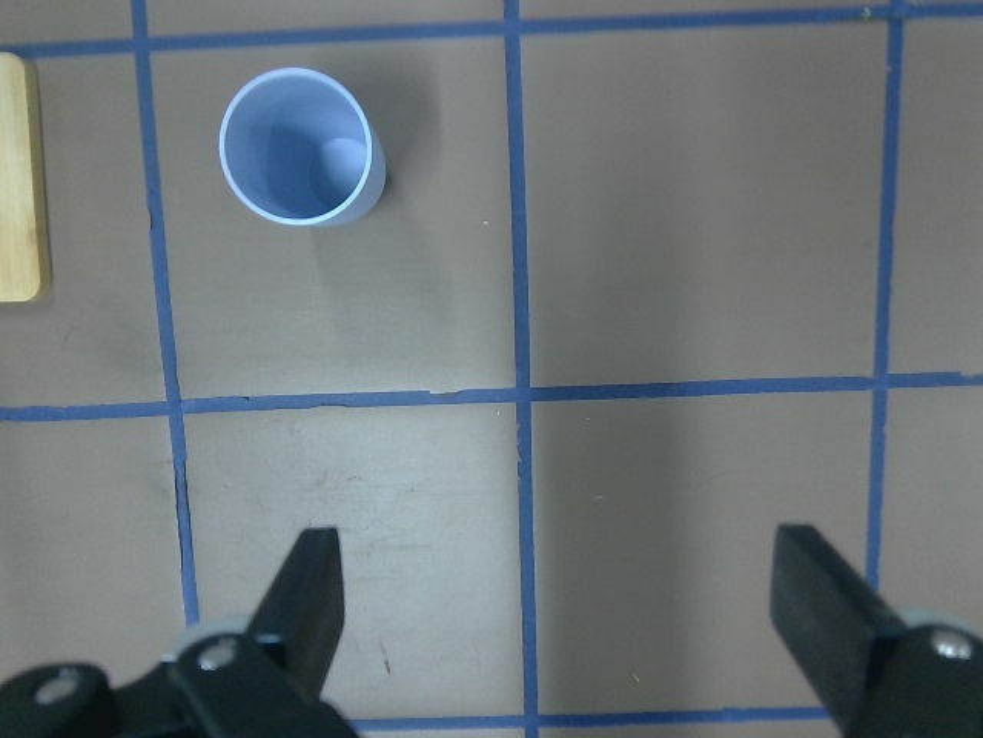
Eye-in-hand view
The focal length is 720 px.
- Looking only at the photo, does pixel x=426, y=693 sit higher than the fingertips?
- No.
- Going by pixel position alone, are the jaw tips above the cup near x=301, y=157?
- No.
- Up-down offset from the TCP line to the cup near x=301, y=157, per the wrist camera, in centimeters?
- Up by 10.8 centimeters.
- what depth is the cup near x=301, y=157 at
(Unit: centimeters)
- Around 47.0 centimeters.
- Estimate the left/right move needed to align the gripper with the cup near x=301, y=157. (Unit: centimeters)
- Left by 15.2 centimeters.
